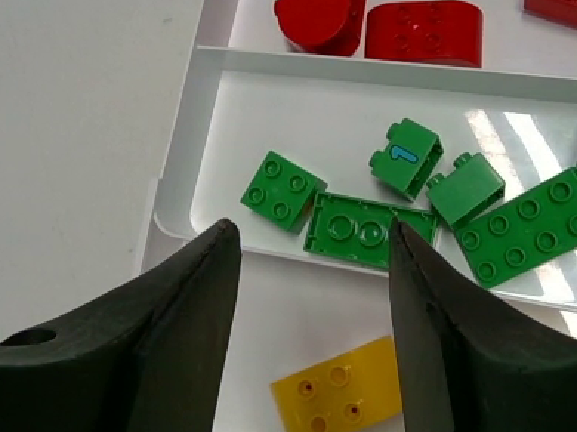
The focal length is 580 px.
the spot at (153, 108) depth value ... 0.36m.
3D dist the spot at (351, 142) to the spot at (357, 317) ... 0.09m.
Distance (the spot at (486, 308), the spot at (283, 25)) ... 0.24m.
range to the spot at (283, 25) ... 0.30m.
depth of the spot at (346, 255) ... 0.29m.
